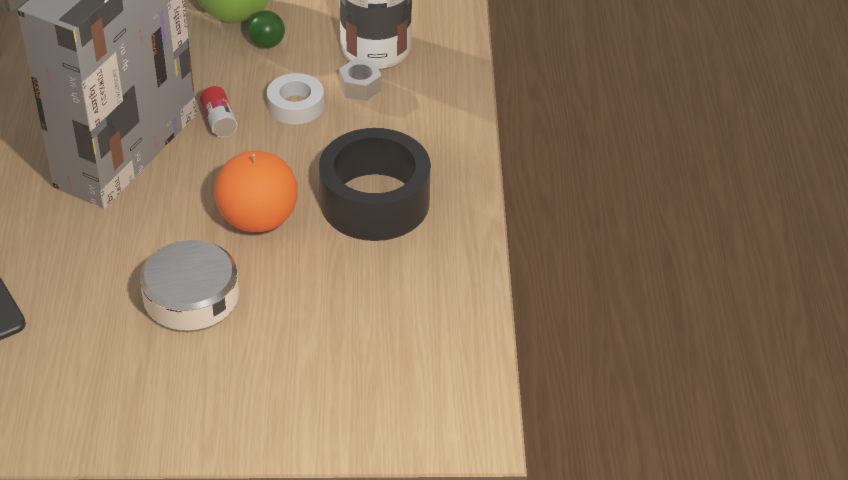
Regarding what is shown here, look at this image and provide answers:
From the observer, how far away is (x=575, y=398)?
86.33 inches

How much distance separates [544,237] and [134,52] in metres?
1.082

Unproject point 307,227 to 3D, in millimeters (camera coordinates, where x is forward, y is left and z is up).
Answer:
(1481, 109, 12)

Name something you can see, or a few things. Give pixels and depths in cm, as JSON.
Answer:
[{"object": "nut", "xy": [360, 79], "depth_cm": 163.2}]

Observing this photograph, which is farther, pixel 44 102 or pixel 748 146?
pixel 748 146

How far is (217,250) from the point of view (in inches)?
55.47

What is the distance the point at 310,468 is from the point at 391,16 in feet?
1.696

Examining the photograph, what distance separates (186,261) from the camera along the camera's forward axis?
139.9 cm

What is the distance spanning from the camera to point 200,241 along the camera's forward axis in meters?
1.416

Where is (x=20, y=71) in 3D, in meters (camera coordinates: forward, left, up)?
(1.631, 0.416, 0.174)

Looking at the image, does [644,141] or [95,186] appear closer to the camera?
[95,186]

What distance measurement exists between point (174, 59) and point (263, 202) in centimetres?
18.6

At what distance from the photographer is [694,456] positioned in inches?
83.75

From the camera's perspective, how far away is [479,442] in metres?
1.309

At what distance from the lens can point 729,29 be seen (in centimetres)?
278.0

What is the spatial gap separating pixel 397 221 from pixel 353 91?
203mm

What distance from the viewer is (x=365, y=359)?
1369mm

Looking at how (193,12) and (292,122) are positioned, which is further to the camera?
(193,12)
